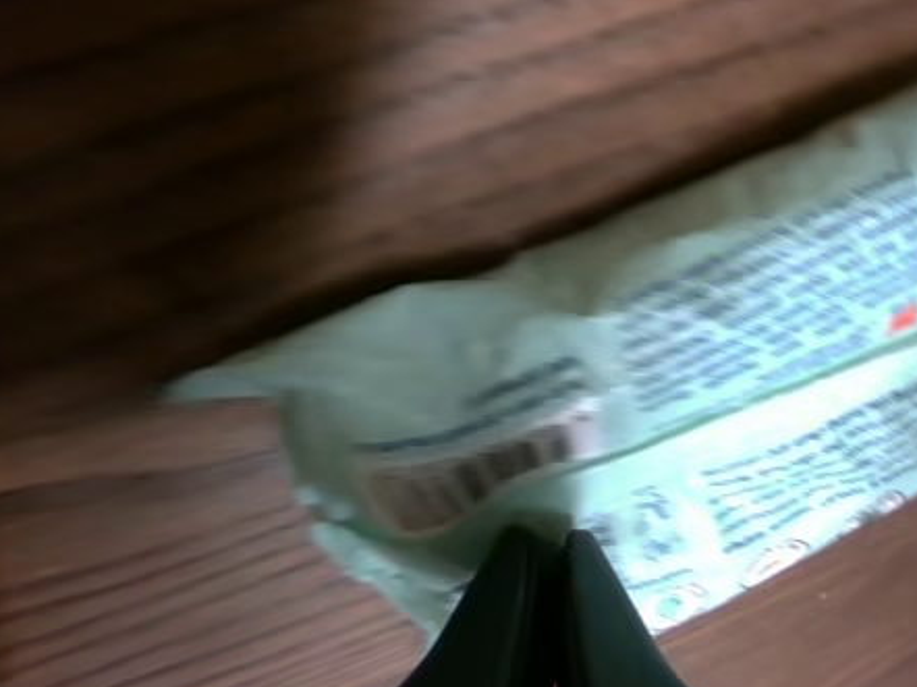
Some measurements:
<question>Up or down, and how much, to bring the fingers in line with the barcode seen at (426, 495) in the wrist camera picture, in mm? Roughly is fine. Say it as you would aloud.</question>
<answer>up by sixteen millimetres</answer>
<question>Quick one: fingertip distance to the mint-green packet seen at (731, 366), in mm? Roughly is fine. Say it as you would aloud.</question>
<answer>thirty-nine millimetres</answer>
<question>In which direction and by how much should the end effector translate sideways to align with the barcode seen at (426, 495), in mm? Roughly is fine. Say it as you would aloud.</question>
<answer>left by fourteen millimetres</answer>
